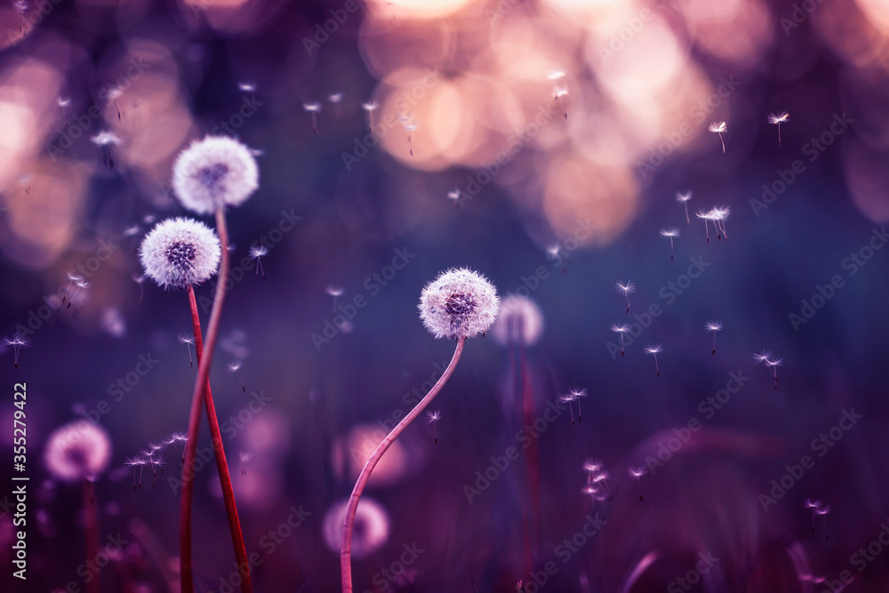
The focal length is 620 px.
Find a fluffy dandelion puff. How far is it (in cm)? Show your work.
Position in the image: (214, 174)
Edge pixels: (173, 187), (255, 163)
Size in pixels = √((255 - 173)² + (187 - 163)²) = 85 px
Physical size ≈ 4.4 cm
Depth = focal length · physical size / size in pixels = 620 · 4.4 / 85 = 32.1 cm
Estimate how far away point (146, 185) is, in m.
0.43
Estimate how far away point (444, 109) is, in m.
0.45
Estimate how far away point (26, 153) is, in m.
0.43
